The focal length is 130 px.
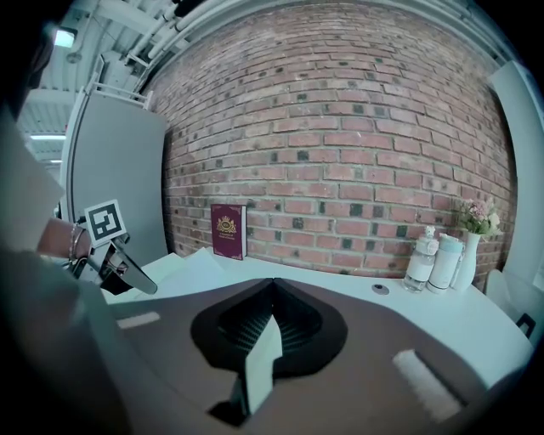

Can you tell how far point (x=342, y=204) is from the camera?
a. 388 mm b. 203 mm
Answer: a. 388 mm
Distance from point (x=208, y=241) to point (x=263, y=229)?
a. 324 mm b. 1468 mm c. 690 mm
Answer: a. 324 mm
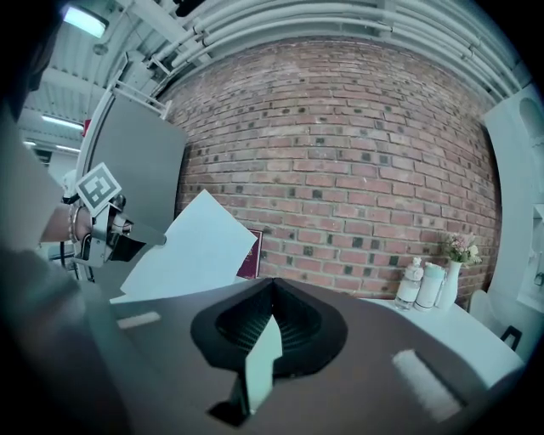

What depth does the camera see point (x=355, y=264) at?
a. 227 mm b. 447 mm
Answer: b. 447 mm
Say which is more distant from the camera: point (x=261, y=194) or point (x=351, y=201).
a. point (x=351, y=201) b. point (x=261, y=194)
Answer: b. point (x=261, y=194)
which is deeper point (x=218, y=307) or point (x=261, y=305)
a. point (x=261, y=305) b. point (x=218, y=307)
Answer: a. point (x=261, y=305)
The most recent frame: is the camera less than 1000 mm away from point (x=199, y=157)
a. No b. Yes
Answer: b. Yes
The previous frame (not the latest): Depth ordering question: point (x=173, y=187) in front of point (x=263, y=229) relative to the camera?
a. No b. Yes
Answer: a. No
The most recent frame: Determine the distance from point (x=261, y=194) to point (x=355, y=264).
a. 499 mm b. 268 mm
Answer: a. 499 mm
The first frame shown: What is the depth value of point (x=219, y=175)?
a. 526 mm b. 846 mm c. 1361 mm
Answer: a. 526 mm
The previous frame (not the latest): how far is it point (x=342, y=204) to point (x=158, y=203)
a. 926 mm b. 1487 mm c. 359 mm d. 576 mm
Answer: a. 926 mm
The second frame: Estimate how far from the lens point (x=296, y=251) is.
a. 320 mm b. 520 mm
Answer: b. 520 mm
